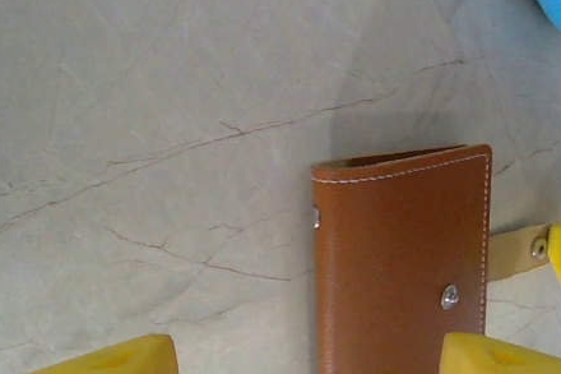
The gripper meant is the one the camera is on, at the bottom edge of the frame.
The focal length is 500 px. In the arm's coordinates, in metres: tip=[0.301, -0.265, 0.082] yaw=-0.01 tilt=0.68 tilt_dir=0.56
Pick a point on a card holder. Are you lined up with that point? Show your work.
Card holder: pixel (400, 304)
Spot straight below the gripper: (184, 275)
Gap right in the image ≈ 0.067 m
Gap up in the image ≈ -0.017 m
Image right, in the arm's axes = (cos(yaw), sin(yaw)) = (cos(-0.01), sin(-0.01)) = (1.000, -0.010)
Image up, in the arm's axes = (-sin(yaw), cos(yaw)) = (0.010, 1.000)
Move = gap right · image right + gap up · image up = 0.067 · (1.000, -0.010) + (-0.017) · (0.010, 1.000) = (0.067, -0.018) m
Target = tip + move = (0.301, -0.265) + (0.067, -0.018) = (0.368, -0.283) m
Length of the move = √(0.067² + (-0.018)²) = 0.069 m
Lined up (within 0.02 m)? 0.069 ≥ 0.02, so no
